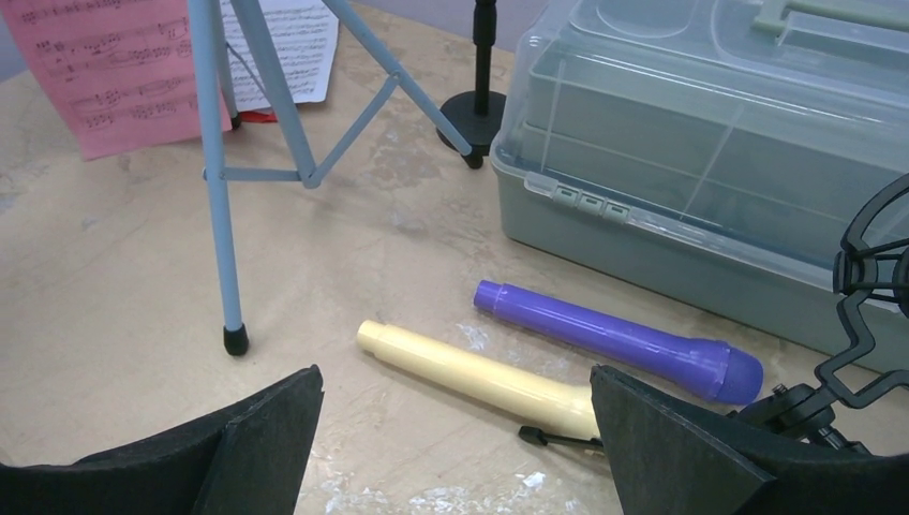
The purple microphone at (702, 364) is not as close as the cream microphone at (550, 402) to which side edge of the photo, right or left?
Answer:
Left
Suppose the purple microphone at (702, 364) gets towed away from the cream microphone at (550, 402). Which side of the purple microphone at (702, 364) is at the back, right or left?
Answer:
Left
